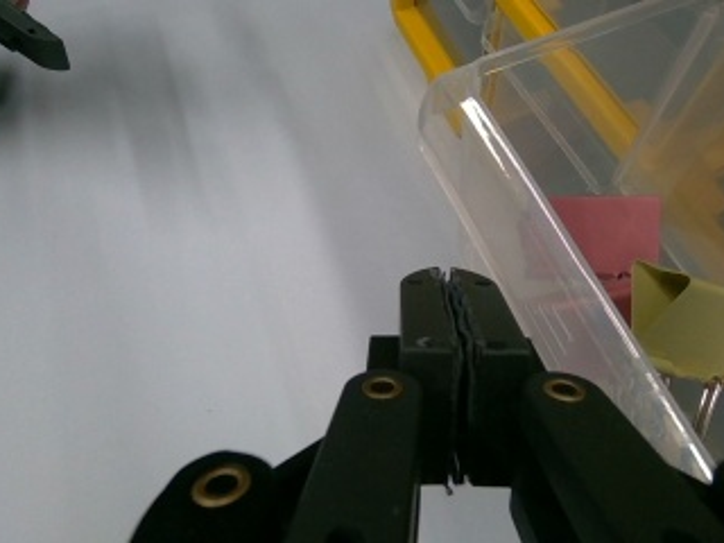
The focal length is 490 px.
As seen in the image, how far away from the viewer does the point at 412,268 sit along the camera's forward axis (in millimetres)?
303

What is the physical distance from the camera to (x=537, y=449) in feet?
0.207

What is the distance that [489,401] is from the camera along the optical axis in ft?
0.249

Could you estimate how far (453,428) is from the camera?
0.079 metres

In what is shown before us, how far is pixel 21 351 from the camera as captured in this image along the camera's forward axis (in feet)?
0.993

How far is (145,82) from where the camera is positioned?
39.3 centimetres

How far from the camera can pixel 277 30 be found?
40.8cm

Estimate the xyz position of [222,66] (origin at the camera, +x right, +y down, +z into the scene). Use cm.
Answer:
(-10.9, -16.2, 39.5)

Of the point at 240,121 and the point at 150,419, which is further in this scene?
the point at 240,121

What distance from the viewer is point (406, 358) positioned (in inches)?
3.04

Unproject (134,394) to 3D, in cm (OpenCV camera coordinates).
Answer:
(-12.7, 7.0, 28.6)

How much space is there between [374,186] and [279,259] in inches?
3.14

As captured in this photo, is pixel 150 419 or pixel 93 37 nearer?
pixel 150 419

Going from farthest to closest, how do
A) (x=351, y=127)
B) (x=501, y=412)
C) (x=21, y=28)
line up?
1. (x=351, y=127)
2. (x=21, y=28)
3. (x=501, y=412)

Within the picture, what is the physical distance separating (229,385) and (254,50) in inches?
10.57

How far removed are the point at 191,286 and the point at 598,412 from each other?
285mm

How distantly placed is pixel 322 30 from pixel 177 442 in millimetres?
325
